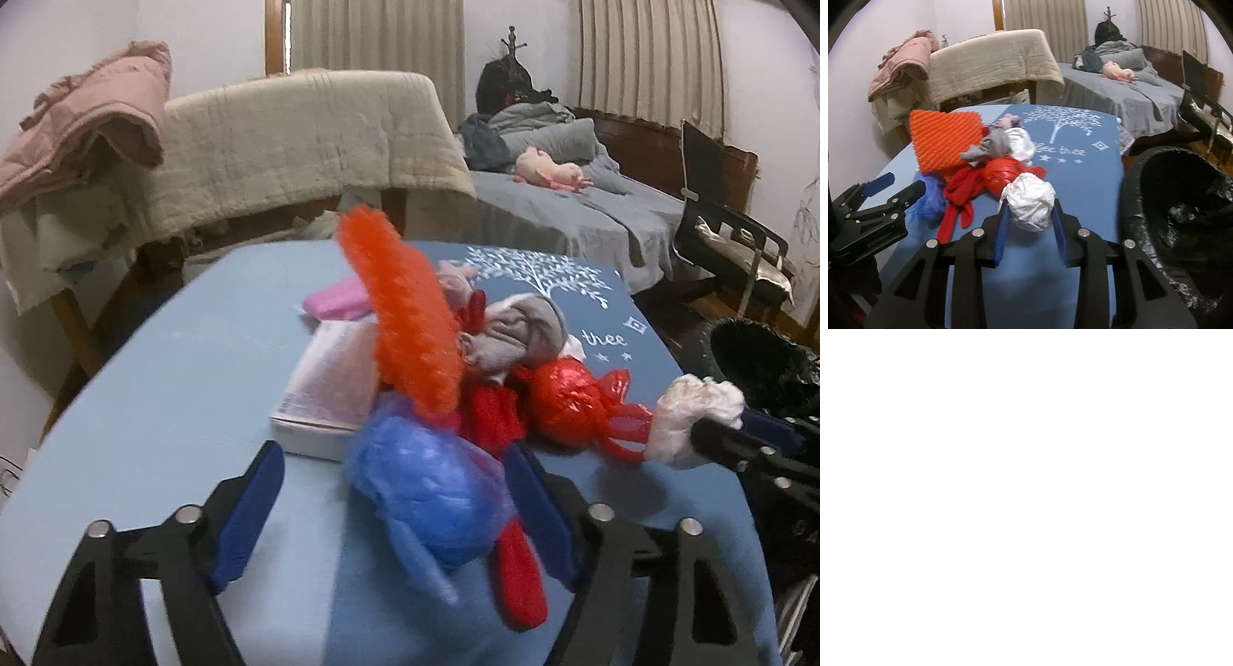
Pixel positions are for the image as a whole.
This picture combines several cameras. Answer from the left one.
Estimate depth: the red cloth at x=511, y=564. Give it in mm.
124 mm

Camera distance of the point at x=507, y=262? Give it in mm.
428 mm

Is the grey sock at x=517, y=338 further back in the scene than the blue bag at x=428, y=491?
yes

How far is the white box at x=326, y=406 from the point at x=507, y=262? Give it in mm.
328 mm

